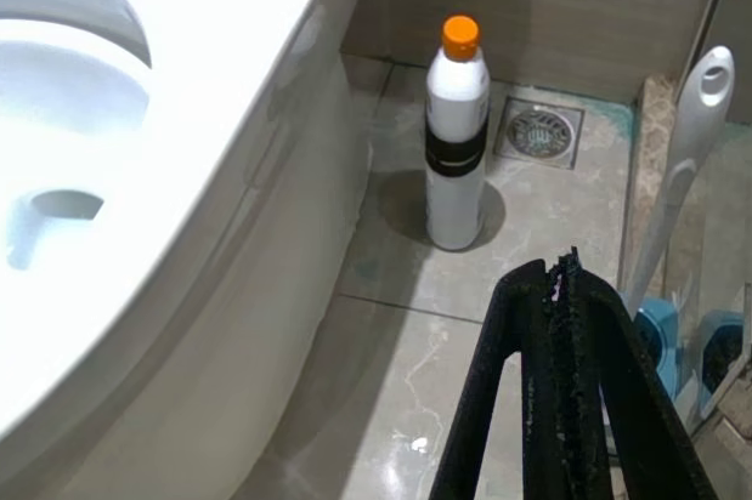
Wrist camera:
How wide must the gripper open to fit around the cleaner at (458, 72)?
(A) 10.4 cm (B) 5.7 cm
Answer: B
What's the range from the camera to the cleaner at (458, 72)?
(A) 113.3 cm (B) 67.4 cm
Answer: B
